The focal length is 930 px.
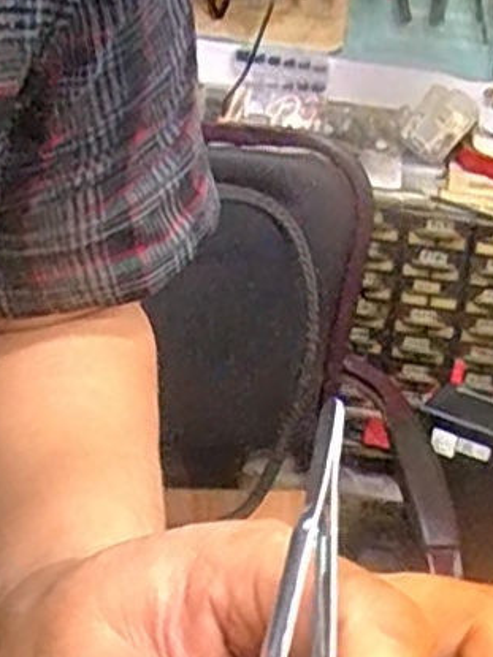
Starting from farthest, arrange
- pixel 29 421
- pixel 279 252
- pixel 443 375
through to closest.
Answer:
pixel 443 375, pixel 279 252, pixel 29 421

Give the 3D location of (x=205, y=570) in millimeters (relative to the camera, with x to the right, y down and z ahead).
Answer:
(-9, 52, 199)

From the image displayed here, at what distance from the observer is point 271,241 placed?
115.3 centimetres

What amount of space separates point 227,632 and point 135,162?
206 mm

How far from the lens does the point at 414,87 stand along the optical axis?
129.2cm

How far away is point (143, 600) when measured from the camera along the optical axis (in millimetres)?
203

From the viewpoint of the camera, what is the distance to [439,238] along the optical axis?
123.8cm

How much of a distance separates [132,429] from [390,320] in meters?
0.94

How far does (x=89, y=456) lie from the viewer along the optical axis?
336 millimetres

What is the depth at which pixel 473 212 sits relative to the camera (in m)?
1.23

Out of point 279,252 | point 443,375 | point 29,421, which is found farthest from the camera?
point 443,375

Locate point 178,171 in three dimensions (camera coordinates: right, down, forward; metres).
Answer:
(-0.026, -0.062, 0.376)

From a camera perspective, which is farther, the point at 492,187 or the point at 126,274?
the point at 492,187

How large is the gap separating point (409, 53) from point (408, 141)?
0.12 metres

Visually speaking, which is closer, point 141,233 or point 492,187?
point 141,233

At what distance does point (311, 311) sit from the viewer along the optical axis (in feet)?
3.74

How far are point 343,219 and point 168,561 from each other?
1013 mm

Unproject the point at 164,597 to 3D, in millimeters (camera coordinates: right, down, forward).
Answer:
(-18, 58, 202)

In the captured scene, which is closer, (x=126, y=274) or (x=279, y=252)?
(x=126, y=274)

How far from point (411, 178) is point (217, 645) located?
1.12 metres

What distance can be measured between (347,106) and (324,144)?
0.15 m

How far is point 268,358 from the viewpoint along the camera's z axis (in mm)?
1164

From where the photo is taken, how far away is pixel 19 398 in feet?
1.18
